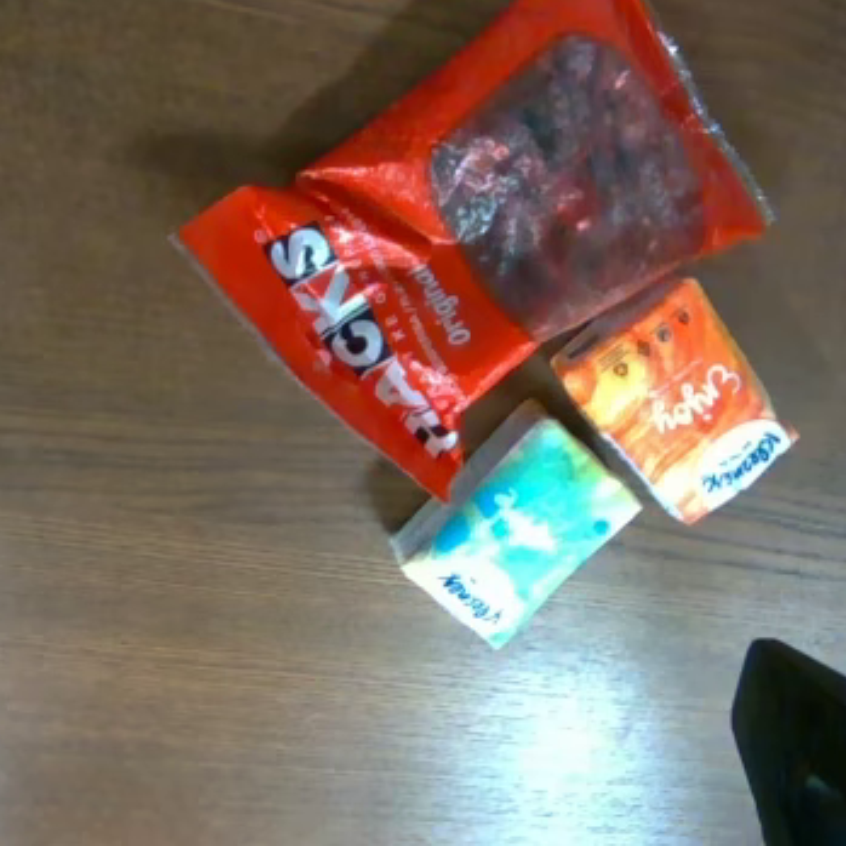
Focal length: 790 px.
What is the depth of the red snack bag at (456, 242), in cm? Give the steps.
Real span ~ 15.0 cm
Endpoints: (297, 377), (675, 58)
Span in the image = sqrt((675 - 297)**2 + (377 - 58)**2) = 495 px
Depth = focal length * real span / span in the image = 790 * 15.0 / 495 = 23.9 cm
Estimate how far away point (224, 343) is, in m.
0.27
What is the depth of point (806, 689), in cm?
8.2
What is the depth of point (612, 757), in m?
0.34
